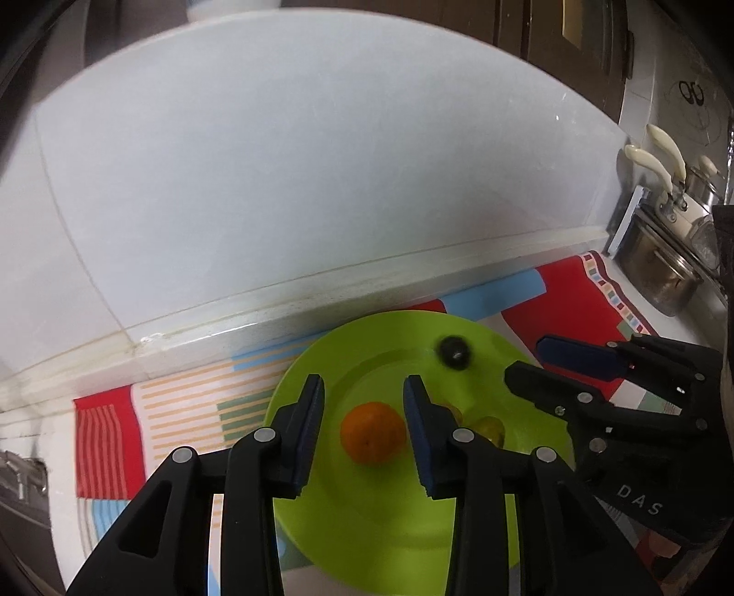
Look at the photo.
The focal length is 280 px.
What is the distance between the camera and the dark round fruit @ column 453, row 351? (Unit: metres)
0.218 m
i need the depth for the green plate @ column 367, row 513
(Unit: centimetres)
14.2 cm
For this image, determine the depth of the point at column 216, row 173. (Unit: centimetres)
12.9 cm
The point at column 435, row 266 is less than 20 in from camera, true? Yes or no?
Yes
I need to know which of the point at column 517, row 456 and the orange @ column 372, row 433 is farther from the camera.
The orange @ column 372, row 433
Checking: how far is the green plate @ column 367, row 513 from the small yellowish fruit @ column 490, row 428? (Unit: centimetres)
9.5 cm
